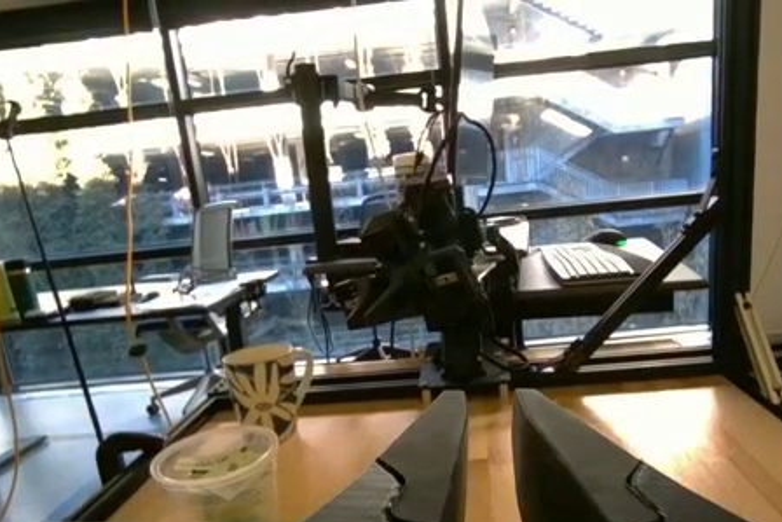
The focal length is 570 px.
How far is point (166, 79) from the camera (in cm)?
328.9
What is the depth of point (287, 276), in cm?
338.1
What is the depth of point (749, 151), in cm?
69.4
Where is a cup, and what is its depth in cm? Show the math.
Location: (267, 390)
Opposite edges: (226, 372), (302, 397)
Size in pixels = √((302 - 226)² + (397 - 372)²) = 80 px
Actual size ≈ 10.2 cm
Depth = focal length · actual size / size in pixels = 570 · 10.2 / 80 = 72.7 cm
